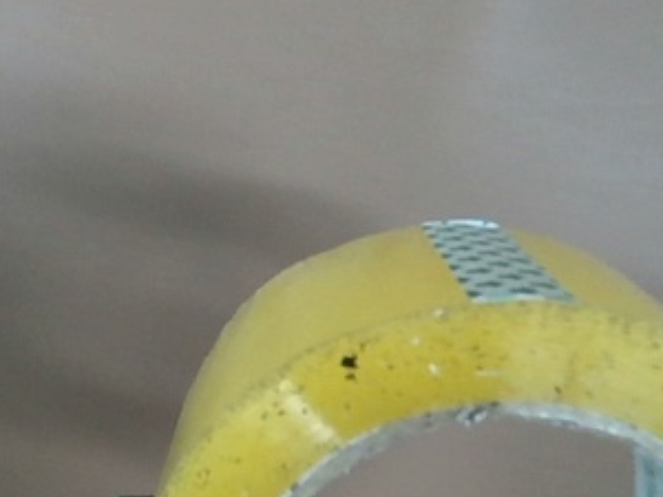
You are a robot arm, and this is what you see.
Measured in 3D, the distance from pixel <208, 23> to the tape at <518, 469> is 8.2 inches.
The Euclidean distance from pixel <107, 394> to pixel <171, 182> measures 3.5 inches.
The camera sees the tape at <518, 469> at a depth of 13.4 inches.
